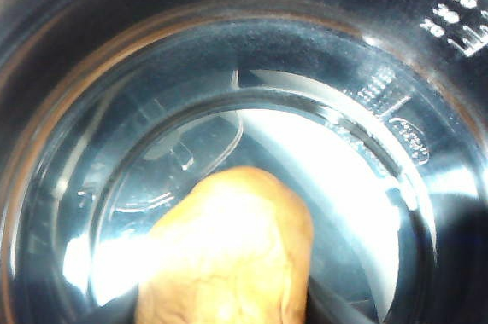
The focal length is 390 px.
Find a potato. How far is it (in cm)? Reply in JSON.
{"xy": [220, 314], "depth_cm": 8.8}
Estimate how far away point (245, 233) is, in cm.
9.4
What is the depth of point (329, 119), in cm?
16.1
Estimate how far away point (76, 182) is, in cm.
15.6
